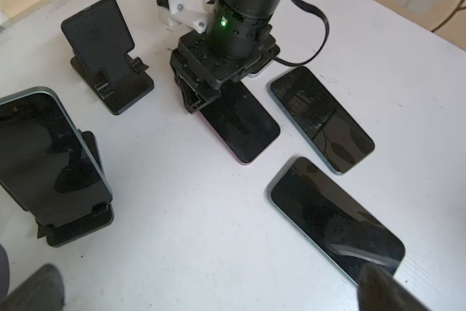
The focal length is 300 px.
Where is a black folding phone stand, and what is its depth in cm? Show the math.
Pixel: (95, 29)
Edge pixels: (82, 10), (129, 106)
Span in pixels = sqrt((129 - 82)**2 + (106 - 10)**2) = 107 px
Real span ~ 12.5 cm
Distance = focal length * real span / span in pixels = 300 * 12.5 / 107 = 35.0 cm
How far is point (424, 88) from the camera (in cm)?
43.7
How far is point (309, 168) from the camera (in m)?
0.36
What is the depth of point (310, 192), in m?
0.35
